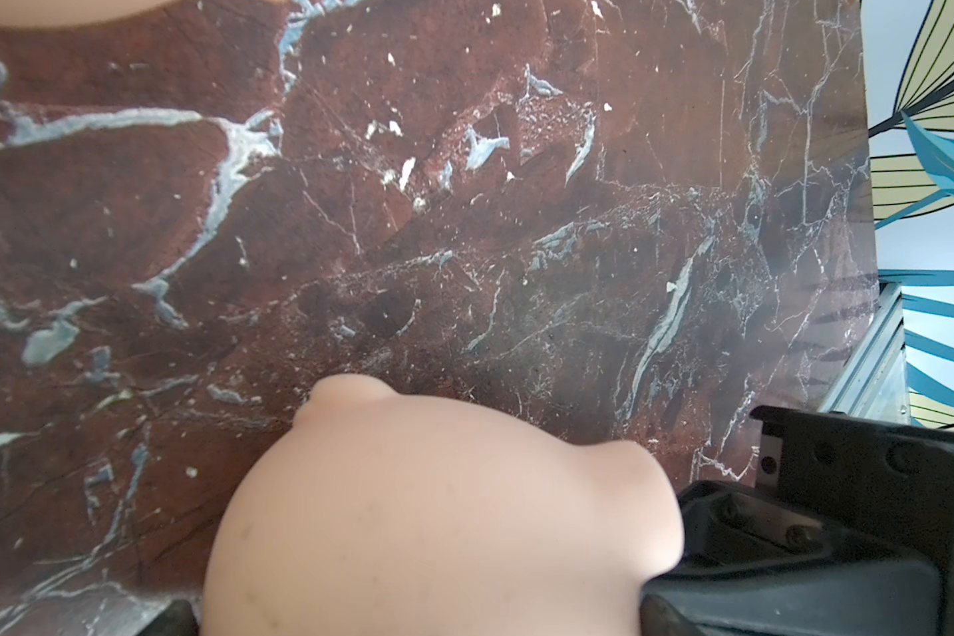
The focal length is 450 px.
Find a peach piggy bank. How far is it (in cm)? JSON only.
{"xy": [439, 550], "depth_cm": 7.7}
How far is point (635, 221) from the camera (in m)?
0.24
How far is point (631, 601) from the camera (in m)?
0.09
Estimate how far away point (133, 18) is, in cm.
11.7
